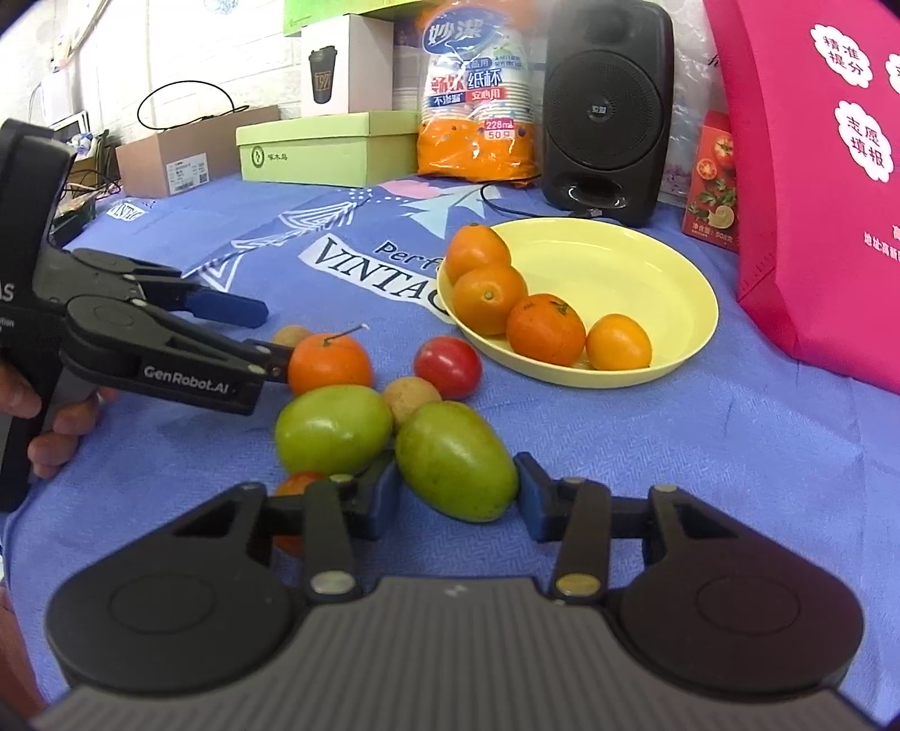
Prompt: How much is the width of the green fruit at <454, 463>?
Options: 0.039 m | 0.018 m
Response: 0.039 m

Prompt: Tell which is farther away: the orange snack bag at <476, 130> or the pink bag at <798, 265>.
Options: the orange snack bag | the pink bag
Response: the orange snack bag

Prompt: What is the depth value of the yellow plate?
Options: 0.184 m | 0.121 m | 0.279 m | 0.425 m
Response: 0.279 m

